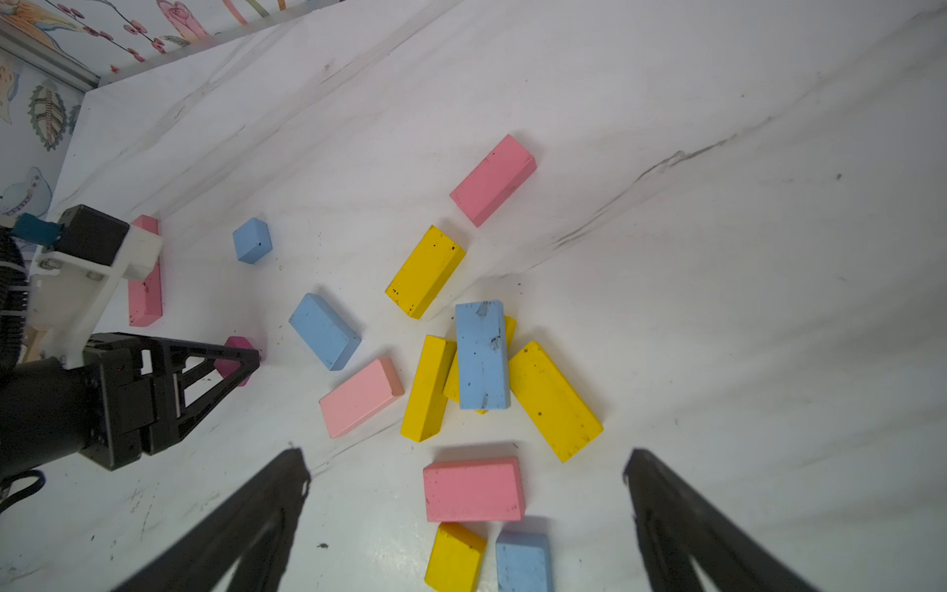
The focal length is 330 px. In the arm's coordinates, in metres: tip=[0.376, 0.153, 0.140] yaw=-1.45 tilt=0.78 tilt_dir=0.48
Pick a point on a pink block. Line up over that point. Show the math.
Pink block: at (508, 165)
Spot straight below the gripper: (530, 421)
Error right in the picture ≈ -0.006 m
Error up in the picture ≈ 0.162 m
Picture right, in the arm's axes = (cos(yaw), sin(yaw)) = (cos(-1.45), sin(-1.45)) = (0.121, -0.993)
Picture up, in the arm's axes = (-sin(yaw), cos(yaw)) = (0.993, 0.121)
Move = error right · picture right + error up · picture up = -0.006 · (0.121, -0.993) + 0.162 · (0.993, 0.121) = (0.160, 0.026) m
Goal = tip + move = (0.376, 0.153) + (0.160, 0.026) = (0.536, 0.179) m
Distance to move = √(0.160² + 0.026²) = 0.162 m
Lined up to begin with (within 0.02 m)? 0.162 ≥ 0.02, so no
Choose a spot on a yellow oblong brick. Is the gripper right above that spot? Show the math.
Yellow oblong brick: at (564, 418)
Spot straight below the gripper: (530, 421)
Error right in the picture ≈ 0.022 m
Error up in the picture ≈ 0.003 m
Picture right, in the arm's axes = (cos(yaw), sin(yaw)) = (cos(-1.45), sin(-1.45)) = (0.121, -0.993)
Picture up, in the arm's axes = (-sin(yaw), cos(yaw)) = (0.993, 0.121)
Move = error right · picture right + error up · picture up = 0.022 · (0.121, -0.993) + 0.003 · (0.993, 0.121) = (0.006, -0.021) m
Goal = tip + move = (0.376, 0.153) + (0.006, -0.021) = (0.382, 0.132) m
Distance to move = √(0.006² + (-0.021)²) = 0.022 m
Lined up (within 0.02 m)? 0.022 ≥ 0.02, so no
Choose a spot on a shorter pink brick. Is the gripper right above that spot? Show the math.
Shorter pink brick: at (370, 391)
Spot straight below the gripper: (530, 421)
Error right in the picture ≈ -0.113 m
Error up in the picture ≈ 0.016 m
Picture right, in the arm's axes = (cos(yaw), sin(yaw)) = (cos(-1.45), sin(-1.45)) = (0.121, -0.993)
Picture up, in the arm's axes = (-sin(yaw), cos(yaw)) = (0.993, 0.121)
Move = error right · picture right + error up · picture up = -0.113 · (0.121, -0.993) + 0.016 · (0.993, 0.121) = (0.002, 0.114) m
Goal = tip + move = (0.376, 0.153) + (0.002, 0.114) = (0.378, 0.267) m
Distance to move = √(0.002² + 0.114²) = 0.114 m
Lined up (within 0.02 m)? 0.114 ≥ 0.02, so no
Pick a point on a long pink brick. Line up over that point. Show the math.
Long pink brick: at (143, 290)
Spot straight below the gripper: (530, 421)
Error right in the picture ≈ -0.401 m
Error up in the picture ≈ 0.106 m
Picture right, in the arm's axes = (cos(yaw), sin(yaw)) = (cos(-1.45), sin(-1.45)) = (0.121, -0.993)
Picture up, in the arm's axes = (-sin(yaw), cos(yaw)) = (0.993, 0.121)
Move = error right · picture right + error up · picture up = -0.401 · (0.121, -0.993) + 0.106 · (0.993, 0.121) = (0.057, 0.411) m
Goal = tip + move = (0.376, 0.153) + (0.057, 0.411) = (0.433, 0.564) m
Distance to move = √(0.057² + 0.411²) = 0.415 m
Lined up to begin with (within 0.02 m)? 0.415 ≥ 0.02, so no
